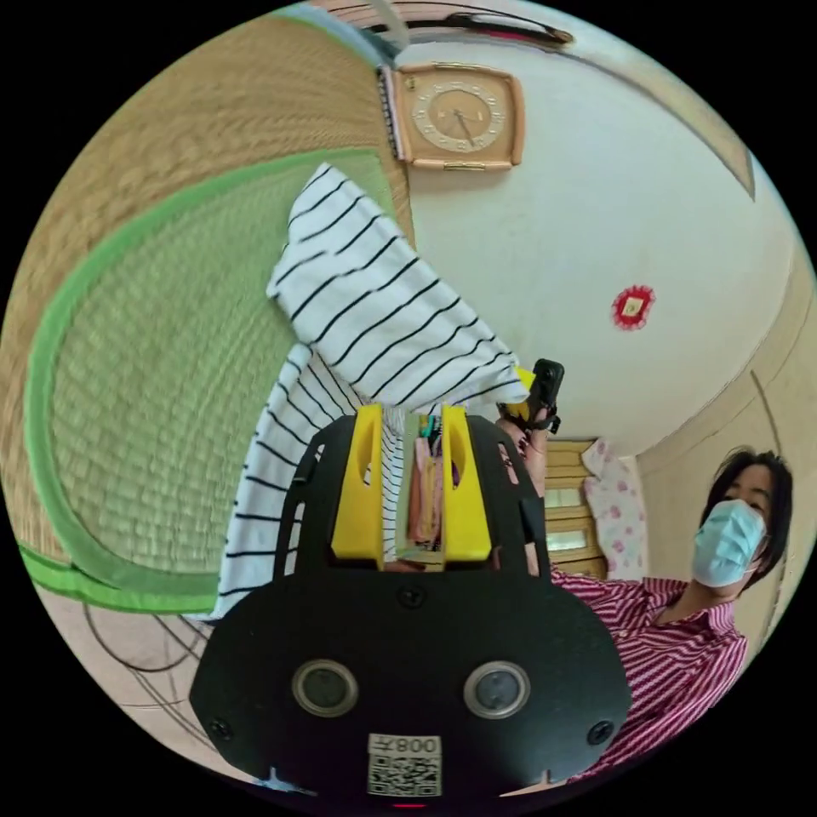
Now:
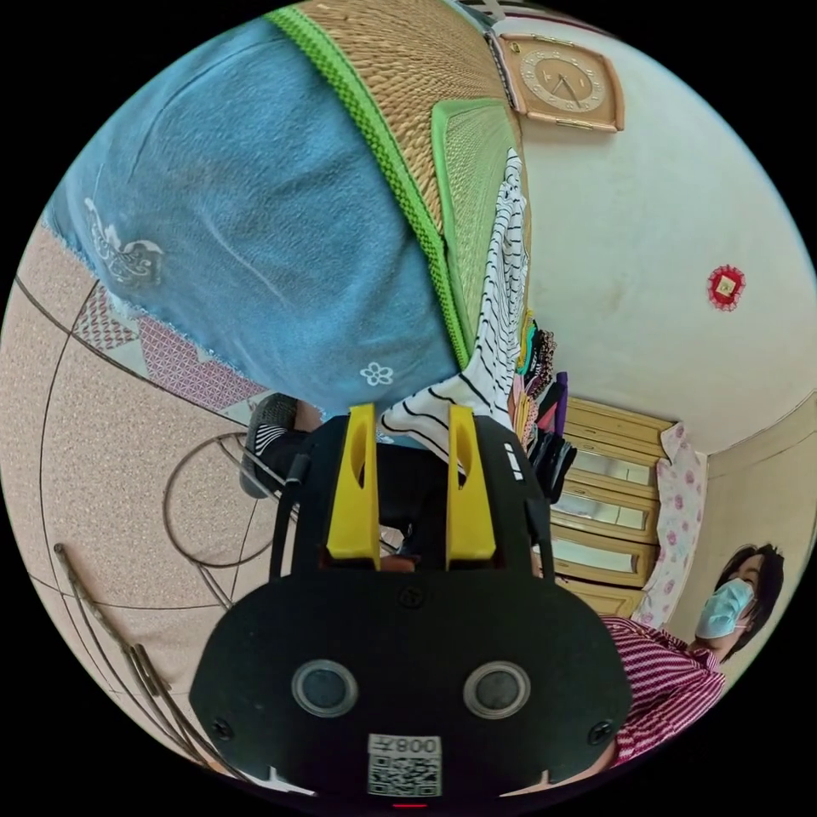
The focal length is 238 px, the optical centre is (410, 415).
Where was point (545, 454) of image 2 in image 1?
hidden
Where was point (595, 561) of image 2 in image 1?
hidden
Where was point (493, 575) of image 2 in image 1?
on the gripper
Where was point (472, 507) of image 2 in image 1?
moved
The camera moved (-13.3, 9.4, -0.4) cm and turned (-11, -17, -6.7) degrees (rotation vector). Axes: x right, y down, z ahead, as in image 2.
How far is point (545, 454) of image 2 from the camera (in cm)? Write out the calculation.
In image 1: hidden, so can't triangulate
Depth ≈ 121.9 cm
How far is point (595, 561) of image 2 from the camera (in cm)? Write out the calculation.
In image 1: hidden, so can't triangulate
Depth ≈ 120.8 cm
